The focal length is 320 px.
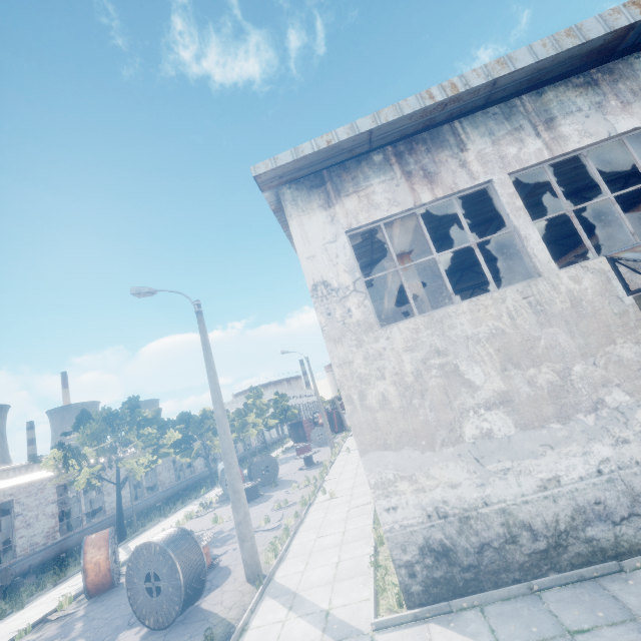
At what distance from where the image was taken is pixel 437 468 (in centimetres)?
660

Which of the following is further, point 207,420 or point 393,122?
point 207,420

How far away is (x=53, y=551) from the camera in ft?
55.4

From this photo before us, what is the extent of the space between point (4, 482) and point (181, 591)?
76.3 feet

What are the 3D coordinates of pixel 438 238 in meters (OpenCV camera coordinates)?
(5.69, -3.94, 15.48)

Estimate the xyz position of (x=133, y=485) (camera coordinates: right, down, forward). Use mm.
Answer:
(-18468, 16289, 31688)

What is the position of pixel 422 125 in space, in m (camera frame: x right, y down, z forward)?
(2.58, -4.95, 8.14)

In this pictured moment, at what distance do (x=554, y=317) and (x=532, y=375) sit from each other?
4.38 feet

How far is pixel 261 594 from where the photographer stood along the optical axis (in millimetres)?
8359

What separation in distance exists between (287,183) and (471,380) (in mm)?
6637

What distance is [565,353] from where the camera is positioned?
6.67 metres

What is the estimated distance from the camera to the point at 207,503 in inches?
877

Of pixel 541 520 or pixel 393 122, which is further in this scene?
pixel 393 122

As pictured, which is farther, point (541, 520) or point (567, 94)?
point (567, 94)

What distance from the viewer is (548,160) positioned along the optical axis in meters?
7.69

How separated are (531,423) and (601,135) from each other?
6.89 meters

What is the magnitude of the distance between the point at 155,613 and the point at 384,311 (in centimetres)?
1644

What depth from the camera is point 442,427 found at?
22.1ft

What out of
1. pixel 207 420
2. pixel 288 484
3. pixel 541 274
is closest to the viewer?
pixel 541 274

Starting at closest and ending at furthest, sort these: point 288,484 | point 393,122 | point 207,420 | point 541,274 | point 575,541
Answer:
point 575,541 < point 541,274 < point 393,122 < point 288,484 < point 207,420

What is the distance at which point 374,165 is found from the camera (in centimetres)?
828

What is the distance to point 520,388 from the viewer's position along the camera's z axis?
262 inches

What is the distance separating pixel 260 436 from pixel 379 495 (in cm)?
5775
